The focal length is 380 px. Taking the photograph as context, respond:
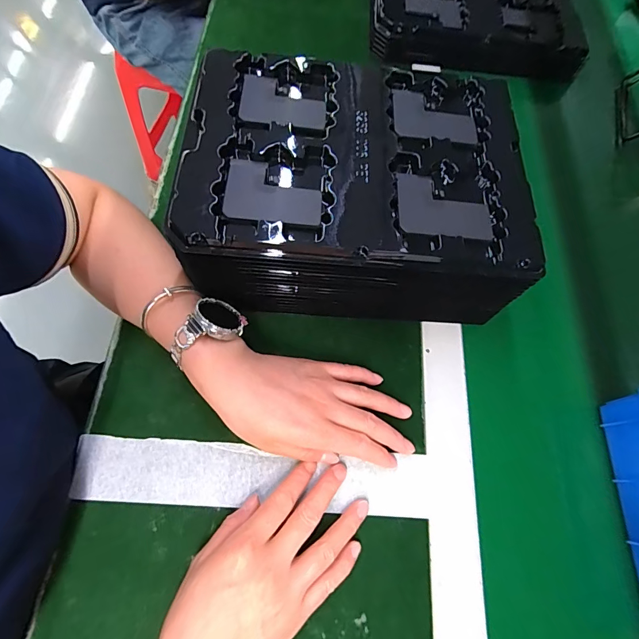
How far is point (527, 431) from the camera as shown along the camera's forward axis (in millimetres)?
391

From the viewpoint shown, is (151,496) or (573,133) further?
(573,133)

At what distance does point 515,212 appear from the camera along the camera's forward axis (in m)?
0.305

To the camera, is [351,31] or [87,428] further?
[351,31]

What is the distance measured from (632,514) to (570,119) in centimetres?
51.5

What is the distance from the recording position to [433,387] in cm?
36.6

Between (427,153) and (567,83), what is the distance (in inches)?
15.44

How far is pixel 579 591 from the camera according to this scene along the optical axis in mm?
350

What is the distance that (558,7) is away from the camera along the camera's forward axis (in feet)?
1.787

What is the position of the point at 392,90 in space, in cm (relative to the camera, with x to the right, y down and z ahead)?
(6.8, -21.3, 35.7)

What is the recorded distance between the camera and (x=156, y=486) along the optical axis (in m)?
0.318

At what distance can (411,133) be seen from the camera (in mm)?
339

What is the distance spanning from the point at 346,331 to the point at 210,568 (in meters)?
0.222

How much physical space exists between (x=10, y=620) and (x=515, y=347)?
455 millimetres

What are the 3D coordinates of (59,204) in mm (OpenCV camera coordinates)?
(-199, -88, 293)

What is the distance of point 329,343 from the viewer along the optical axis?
0.378 metres

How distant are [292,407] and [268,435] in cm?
2.9

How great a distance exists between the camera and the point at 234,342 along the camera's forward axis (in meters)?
0.319

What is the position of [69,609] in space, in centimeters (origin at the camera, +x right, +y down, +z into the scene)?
(-18.4, 21.4, 28.2)

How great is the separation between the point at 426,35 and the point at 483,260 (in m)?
0.396

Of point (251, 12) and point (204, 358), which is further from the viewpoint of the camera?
point (251, 12)

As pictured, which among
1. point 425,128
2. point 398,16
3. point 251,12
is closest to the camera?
point 425,128

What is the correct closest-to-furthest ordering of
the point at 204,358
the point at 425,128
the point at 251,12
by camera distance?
the point at 204,358 < the point at 425,128 < the point at 251,12
